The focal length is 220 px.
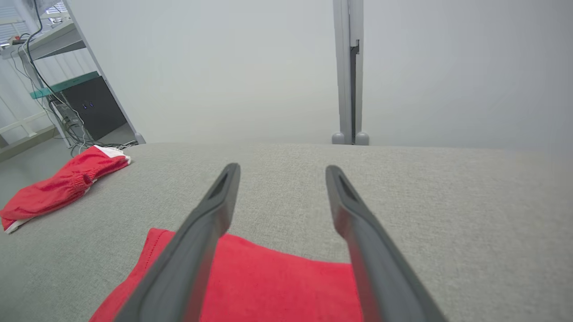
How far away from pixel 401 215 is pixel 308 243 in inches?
4.19

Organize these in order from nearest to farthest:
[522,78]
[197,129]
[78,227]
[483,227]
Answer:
1. [483,227]
2. [78,227]
3. [522,78]
4. [197,129]

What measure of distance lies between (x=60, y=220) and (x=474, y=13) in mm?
861

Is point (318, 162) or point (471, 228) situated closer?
point (471, 228)

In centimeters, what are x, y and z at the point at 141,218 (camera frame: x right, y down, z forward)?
(-20.5, 8.6, 30.8)

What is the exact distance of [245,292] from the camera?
0.557 feet

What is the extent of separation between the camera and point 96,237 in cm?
29.1

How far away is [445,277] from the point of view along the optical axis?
176mm

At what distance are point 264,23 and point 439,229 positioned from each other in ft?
1.968

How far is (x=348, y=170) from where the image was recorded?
31.9 cm

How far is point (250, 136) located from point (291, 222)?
23.37 inches

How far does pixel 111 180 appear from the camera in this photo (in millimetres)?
429

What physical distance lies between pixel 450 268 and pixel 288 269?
0.139 meters

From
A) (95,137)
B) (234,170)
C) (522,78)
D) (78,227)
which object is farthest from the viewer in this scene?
(95,137)

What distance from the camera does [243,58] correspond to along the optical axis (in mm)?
650

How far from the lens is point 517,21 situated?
0.401m

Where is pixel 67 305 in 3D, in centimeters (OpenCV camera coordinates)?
(-23.2, 15.9, 21.7)

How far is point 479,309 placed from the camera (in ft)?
0.501

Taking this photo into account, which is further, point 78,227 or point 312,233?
point 78,227

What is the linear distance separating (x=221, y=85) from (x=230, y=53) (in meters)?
0.114

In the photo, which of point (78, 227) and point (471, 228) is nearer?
point (471, 228)

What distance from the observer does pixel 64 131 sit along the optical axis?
1.779 meters

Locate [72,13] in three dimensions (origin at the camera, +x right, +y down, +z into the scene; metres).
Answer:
(-0.787, -0.536, 0.761)
